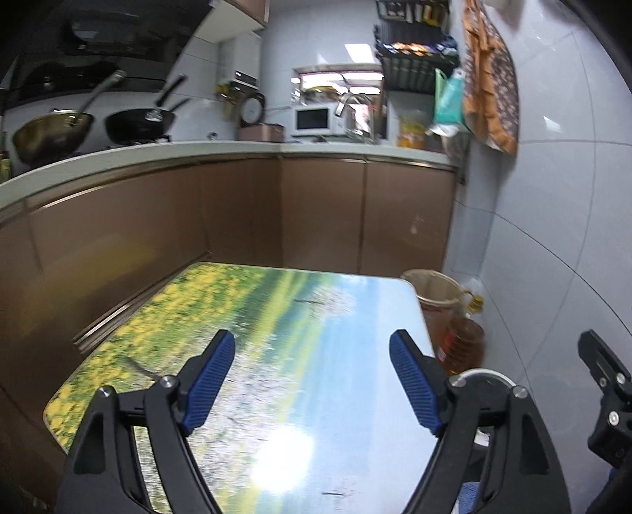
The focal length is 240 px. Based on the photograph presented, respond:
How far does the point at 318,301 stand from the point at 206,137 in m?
1.39

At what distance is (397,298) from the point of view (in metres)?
0.49

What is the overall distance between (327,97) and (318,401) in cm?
183.4

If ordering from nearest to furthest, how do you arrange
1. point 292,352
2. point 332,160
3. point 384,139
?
point 292,352, point 332,160, point 384,139

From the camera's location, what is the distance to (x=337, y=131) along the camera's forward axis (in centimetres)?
147.3

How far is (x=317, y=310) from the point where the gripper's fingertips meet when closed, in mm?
330

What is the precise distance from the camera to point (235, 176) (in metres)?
0.87

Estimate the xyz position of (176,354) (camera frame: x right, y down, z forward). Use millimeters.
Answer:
(-222, 143, 331)

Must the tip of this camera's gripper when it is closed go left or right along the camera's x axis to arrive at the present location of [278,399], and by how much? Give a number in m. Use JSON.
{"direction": "left", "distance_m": 0.044}

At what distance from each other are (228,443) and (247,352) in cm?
15.6

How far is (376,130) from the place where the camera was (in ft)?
4.61

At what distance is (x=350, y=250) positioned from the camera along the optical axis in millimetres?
1278

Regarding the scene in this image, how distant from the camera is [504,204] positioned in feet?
2.28

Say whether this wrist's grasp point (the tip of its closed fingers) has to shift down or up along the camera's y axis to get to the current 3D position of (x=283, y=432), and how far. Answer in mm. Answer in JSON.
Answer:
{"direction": "down", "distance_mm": 157}

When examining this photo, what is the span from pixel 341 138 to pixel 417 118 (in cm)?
55.0

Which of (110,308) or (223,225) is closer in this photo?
(110,308)

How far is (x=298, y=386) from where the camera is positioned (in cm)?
29.7

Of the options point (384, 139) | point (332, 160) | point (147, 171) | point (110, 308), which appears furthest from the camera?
point (384, 139)

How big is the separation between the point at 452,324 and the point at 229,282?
74.4cm

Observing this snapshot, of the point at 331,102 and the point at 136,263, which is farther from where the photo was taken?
the point at 331,102

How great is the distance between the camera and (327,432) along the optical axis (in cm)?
23.3

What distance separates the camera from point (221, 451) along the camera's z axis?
199 mm

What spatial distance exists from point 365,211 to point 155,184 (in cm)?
93.8

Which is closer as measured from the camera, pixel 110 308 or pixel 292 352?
pixel 292 352

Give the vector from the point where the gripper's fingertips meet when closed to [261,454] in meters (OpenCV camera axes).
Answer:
(-0.056, 0.170, 0.073)

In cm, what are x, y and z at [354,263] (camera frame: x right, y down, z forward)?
(22.2, -2.0, 130.0)

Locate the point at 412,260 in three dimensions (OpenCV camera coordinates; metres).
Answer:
(0.518, -0.033, 1.189)
